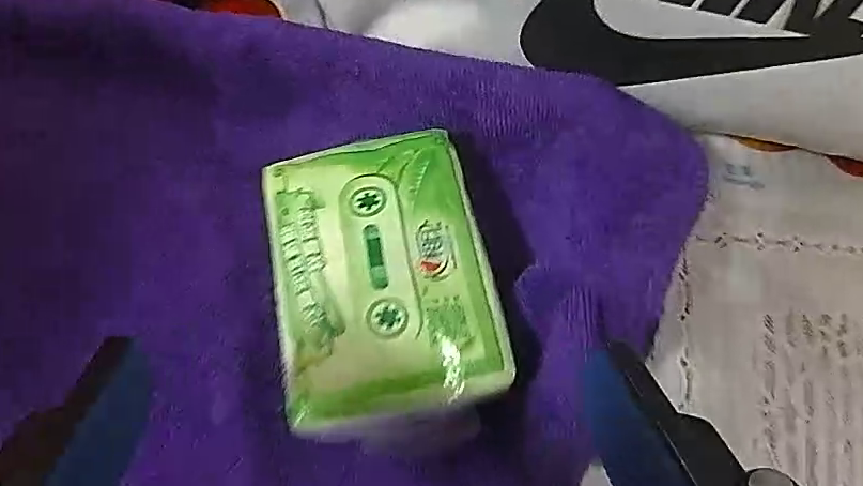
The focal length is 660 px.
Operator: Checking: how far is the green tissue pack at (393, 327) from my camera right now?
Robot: 15.2 cm
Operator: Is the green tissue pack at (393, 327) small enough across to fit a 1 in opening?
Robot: no
